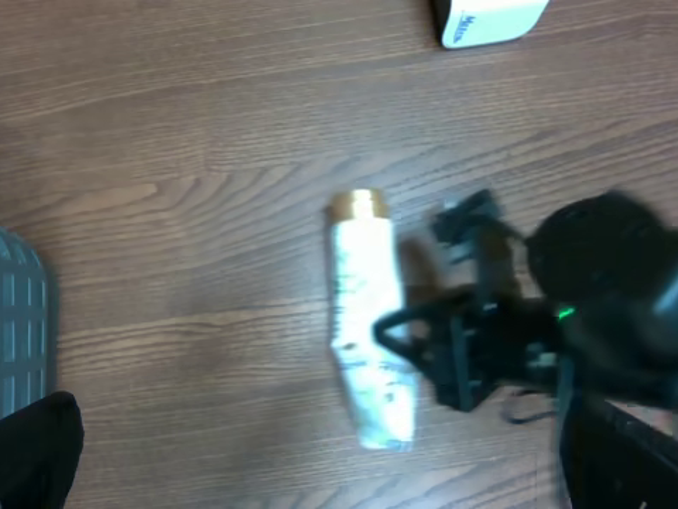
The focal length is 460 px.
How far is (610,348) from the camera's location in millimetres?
202

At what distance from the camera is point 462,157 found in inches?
16.86

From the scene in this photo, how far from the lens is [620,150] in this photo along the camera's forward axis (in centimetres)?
44.2

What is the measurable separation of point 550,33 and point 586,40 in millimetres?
36

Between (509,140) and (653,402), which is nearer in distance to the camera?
(653,402)

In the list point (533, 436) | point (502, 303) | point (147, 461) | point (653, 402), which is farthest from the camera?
point (533, 436)

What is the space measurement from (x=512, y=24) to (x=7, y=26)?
1.532ft

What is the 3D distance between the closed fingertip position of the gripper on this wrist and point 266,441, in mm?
316

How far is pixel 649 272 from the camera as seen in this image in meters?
0.184

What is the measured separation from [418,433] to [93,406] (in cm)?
27.6

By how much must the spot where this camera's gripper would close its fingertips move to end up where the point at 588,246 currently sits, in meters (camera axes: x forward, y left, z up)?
(0.112, -0.116, 0.038)

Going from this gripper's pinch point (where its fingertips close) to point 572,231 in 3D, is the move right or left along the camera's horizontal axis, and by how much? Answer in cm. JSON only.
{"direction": "right", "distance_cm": 11.4}

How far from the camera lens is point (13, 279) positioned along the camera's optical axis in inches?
11.80

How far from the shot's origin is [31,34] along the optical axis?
411 mm

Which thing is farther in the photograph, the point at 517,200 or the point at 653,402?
the point at 517,200

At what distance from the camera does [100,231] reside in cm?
39.3

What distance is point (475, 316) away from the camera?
287 mm

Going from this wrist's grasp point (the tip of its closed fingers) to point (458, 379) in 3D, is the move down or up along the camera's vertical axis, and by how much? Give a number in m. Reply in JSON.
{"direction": "down", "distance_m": 0.042}

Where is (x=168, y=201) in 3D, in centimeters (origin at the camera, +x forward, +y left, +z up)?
(40.1, 15.2, 4.7)

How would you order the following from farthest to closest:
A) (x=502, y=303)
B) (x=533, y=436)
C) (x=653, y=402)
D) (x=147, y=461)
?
(x=533, y=436) → (x=147, y=461) → (x=502, y=303) → (x=653, y=402)

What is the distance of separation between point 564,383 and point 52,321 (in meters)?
0.383

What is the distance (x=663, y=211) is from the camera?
0.437 m

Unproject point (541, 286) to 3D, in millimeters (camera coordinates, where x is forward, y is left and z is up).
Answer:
(210, -90, -14)

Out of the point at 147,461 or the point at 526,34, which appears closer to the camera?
the point at 147,461

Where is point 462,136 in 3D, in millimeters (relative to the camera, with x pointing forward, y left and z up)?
(431, -113, 109)

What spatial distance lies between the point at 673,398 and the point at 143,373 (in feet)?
1.177

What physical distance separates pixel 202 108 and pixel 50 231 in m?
0.174
